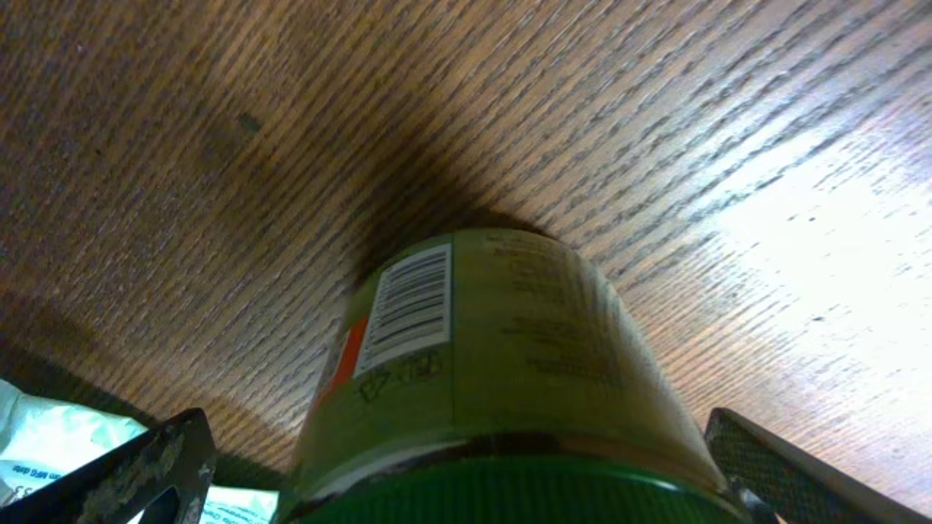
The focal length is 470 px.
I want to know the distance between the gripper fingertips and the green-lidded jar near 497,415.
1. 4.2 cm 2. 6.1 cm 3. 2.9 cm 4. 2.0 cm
1

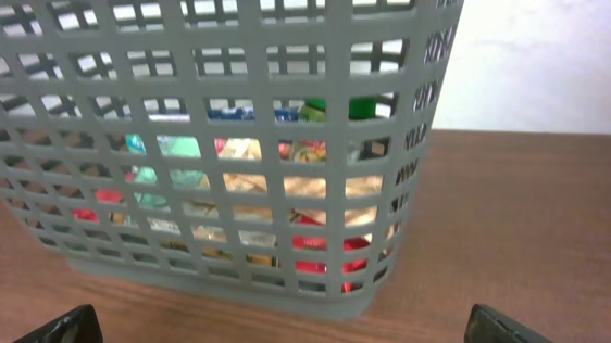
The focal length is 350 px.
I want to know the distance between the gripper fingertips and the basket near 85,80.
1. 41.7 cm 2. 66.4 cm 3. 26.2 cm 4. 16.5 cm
4

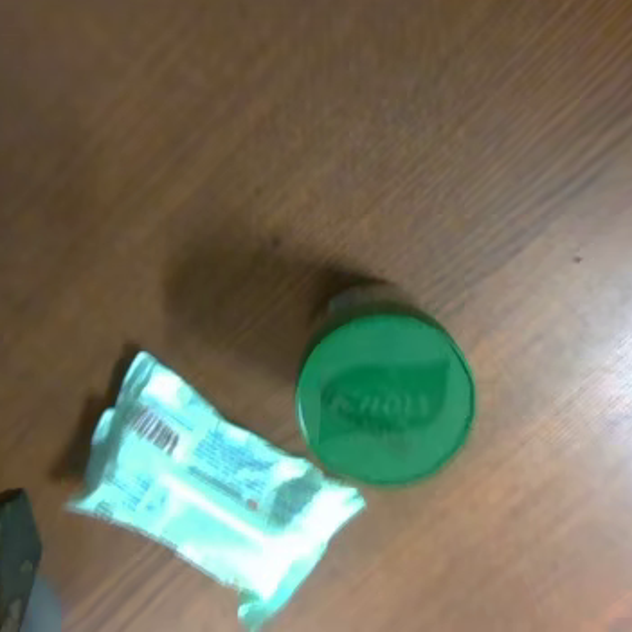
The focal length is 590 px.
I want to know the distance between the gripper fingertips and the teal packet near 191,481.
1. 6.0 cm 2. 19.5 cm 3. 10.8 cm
2

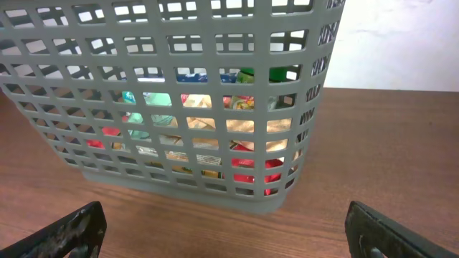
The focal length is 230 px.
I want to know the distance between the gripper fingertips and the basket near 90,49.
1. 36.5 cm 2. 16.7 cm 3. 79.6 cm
2

